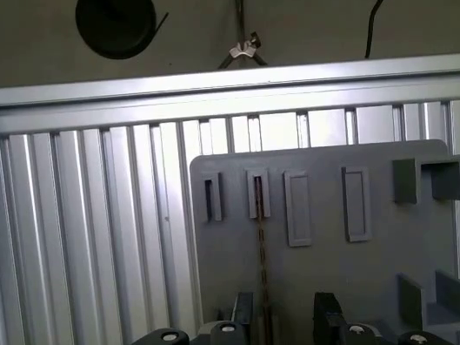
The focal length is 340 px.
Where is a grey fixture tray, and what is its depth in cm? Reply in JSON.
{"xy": [361, 216], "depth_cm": 26.8}
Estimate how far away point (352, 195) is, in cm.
26.7
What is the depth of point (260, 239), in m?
0.271
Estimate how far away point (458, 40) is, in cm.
105.8
